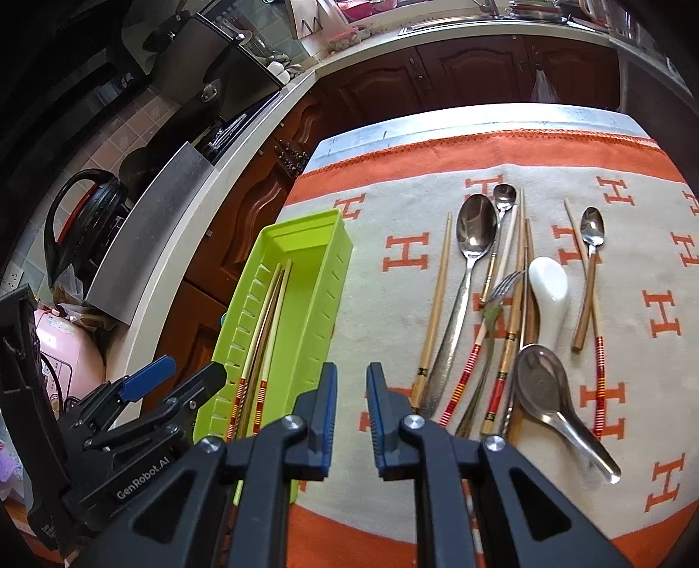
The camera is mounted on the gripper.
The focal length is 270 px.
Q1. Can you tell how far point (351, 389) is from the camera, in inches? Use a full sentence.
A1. Measured from the camera, point (351, 389) is 8.7 in away.

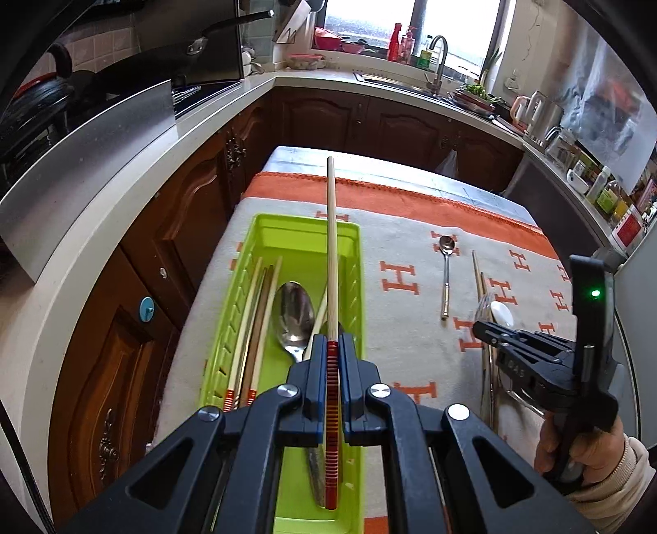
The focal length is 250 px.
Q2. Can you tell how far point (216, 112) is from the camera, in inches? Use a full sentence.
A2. Measured from the camera, point (216, 112) is 14.3 in away.

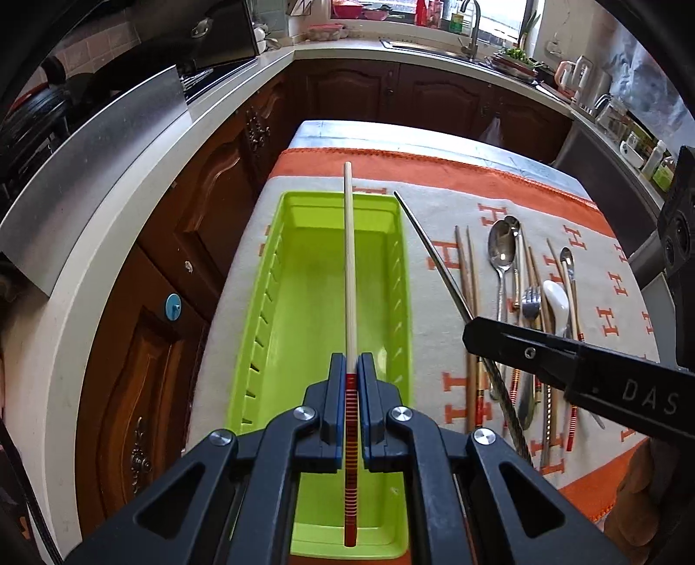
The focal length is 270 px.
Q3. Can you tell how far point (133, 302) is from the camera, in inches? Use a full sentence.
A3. Measured from the camera, point (133, 302) is 9.0 in away.

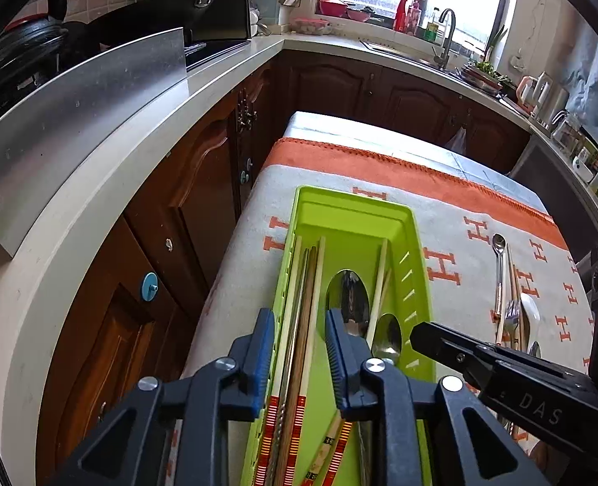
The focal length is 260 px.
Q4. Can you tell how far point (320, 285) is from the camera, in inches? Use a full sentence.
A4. Measured from the camera, point (320, 285) is 8.7 in away.

